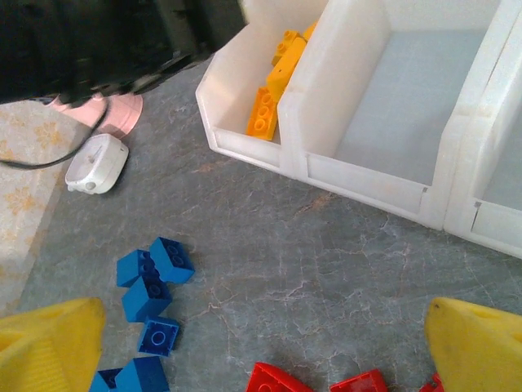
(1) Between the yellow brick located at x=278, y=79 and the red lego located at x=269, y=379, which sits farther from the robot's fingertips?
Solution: The yellow brick.
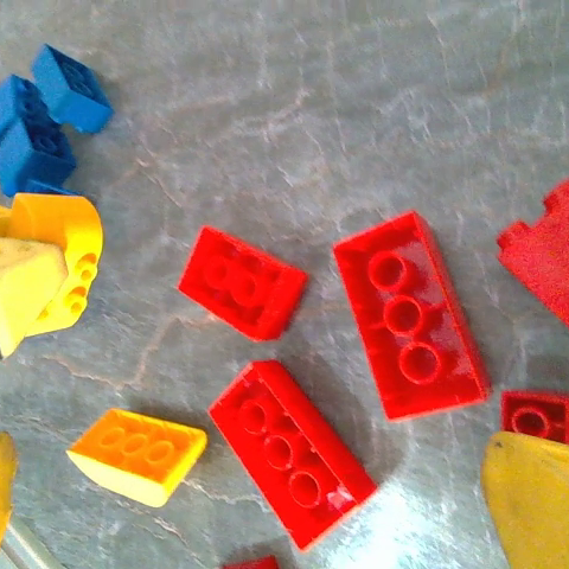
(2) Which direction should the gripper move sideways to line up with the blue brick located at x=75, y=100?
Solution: Left.
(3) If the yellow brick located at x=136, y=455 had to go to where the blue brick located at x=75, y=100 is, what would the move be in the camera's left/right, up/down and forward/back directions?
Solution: Left: 4.8 cm, then up: 18.2 cm, then forward: 5.4 cm.
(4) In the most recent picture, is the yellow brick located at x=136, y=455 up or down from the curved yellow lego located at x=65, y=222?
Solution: Down.
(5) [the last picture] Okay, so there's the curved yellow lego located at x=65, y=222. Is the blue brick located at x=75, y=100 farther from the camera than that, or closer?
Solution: Farther.
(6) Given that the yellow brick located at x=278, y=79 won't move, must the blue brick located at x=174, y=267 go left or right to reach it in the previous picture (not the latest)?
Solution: Right.
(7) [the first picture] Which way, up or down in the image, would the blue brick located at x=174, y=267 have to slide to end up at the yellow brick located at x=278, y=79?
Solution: Up.
